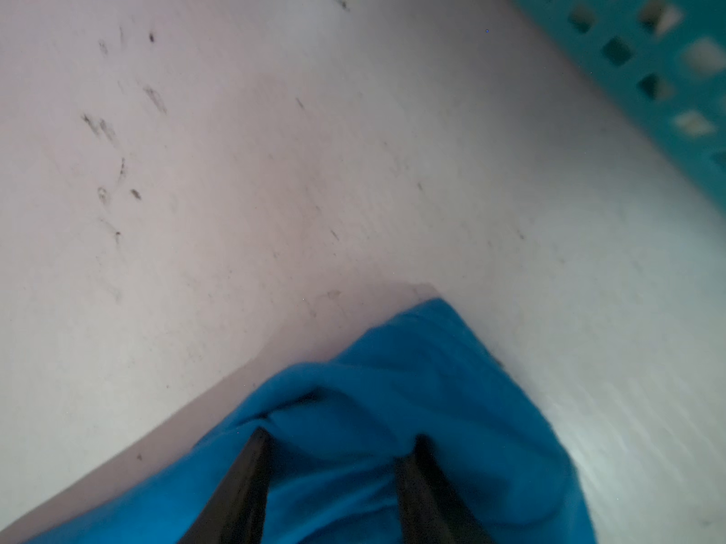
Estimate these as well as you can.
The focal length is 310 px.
Compute the x-y correction (tool frame, no approach) needed to point the gripper at the teal basket near column 686, row 61.
=> 6.9 centimeters right / 9.5 centimeters up
How far in front of the tool tip does the teal basket near column 686, row 61 sit along the tool axis, ignoring sideways offset?
=> 0.7 centimeters
